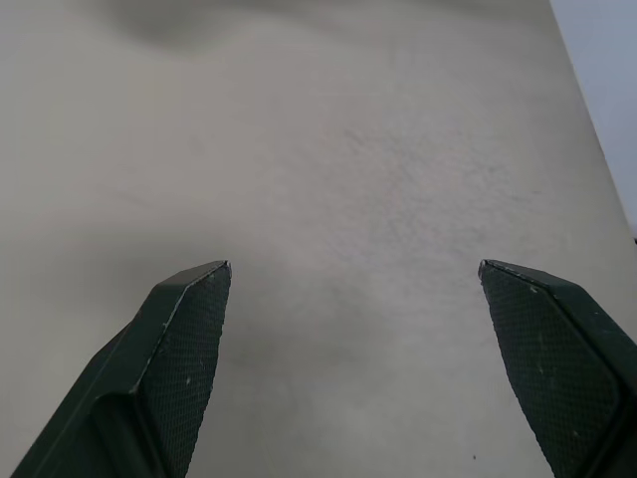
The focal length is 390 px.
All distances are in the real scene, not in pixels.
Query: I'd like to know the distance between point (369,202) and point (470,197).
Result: 6.5 cm
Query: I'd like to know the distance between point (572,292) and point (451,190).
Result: 17.7 cm
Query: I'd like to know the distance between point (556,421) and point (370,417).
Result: 10.0 cm
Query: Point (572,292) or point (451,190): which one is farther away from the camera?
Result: point (451,190)
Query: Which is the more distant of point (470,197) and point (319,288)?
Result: point (470,197)
